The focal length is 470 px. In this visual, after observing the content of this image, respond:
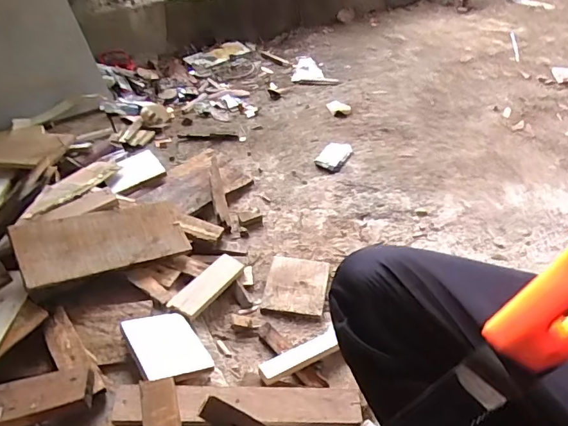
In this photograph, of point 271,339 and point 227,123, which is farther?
point 227,123

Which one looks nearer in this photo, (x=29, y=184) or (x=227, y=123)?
(x=29, y=184)

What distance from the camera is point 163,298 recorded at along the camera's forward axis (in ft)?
2.76

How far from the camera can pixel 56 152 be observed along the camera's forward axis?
3.844 ft

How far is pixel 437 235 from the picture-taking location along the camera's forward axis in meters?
1.03

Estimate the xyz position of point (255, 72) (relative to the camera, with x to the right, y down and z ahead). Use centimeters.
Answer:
(-10.3, -50.4, 167.6)

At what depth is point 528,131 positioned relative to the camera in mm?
1367

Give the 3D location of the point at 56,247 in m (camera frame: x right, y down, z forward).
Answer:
(-0.387, 0.060, 0.804)

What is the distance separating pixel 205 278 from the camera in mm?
877

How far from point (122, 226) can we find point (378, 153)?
2.389 ft

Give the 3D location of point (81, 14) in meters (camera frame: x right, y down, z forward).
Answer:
(-0.652, -0.641, 1.518)

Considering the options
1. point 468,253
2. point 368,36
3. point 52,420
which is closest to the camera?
point 52,420

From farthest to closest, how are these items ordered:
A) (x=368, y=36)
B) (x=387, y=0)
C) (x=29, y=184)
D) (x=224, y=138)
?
1. (x=387, y=0)
2. (x=368, y=36)
3. (x=224, y=138)
4. (x=29, y=184)

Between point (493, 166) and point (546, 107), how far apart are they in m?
0.46

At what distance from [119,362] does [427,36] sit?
1.91 metres

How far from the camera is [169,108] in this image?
148.4 centimetres

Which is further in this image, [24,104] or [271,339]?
[24,104]

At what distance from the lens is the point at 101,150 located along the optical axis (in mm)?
1200

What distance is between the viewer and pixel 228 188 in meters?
1.13

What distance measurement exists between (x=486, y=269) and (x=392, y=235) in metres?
0.54

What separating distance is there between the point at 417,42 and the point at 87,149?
4.841ft

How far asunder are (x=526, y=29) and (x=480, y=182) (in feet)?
4.11

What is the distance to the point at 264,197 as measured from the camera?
44.76 inches
